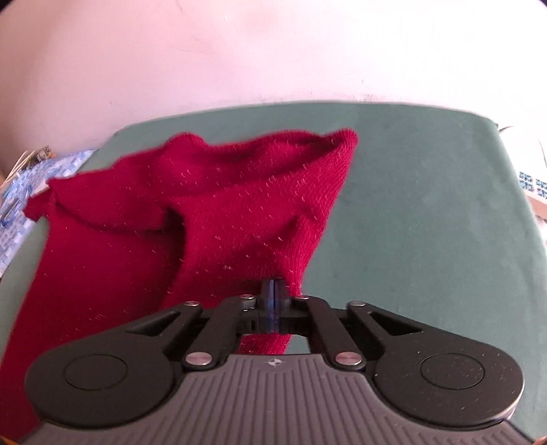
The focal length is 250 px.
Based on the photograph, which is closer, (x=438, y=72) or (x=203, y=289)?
(x=203, y=289)

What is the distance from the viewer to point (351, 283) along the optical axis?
0.537 feet

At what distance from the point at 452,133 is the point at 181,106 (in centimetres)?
49.7

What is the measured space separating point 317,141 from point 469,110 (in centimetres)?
29.0

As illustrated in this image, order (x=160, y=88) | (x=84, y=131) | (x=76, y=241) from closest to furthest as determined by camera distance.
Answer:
(x=76, y=241) → (x=160, y=88) → (x=84, y=131)

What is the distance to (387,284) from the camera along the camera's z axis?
0.515 ft

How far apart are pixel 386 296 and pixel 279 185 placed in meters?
0.11

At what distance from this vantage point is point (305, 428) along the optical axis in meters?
0.04

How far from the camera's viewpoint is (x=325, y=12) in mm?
263

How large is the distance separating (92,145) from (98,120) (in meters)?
0.14

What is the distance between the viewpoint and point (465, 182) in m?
0.20

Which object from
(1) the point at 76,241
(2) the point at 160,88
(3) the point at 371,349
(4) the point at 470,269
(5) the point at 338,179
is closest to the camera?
(3) the point at 371,349

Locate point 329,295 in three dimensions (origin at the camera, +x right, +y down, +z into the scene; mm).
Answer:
(36, 45, 162)

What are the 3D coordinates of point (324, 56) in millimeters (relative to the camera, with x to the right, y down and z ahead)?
(77, -264, 321)

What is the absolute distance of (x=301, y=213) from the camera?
7.37 inches

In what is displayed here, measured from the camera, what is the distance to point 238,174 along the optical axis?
0.827 ft

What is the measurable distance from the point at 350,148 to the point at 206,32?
0.34 meters

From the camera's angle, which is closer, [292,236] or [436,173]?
[292,236]

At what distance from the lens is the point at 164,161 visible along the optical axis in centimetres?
29.6

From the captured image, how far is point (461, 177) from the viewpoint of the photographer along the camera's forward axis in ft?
0.66

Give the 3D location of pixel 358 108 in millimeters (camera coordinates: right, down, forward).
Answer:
(122, -174, 328)

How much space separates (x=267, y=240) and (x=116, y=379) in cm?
13.7

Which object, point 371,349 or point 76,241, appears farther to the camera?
point 76,241
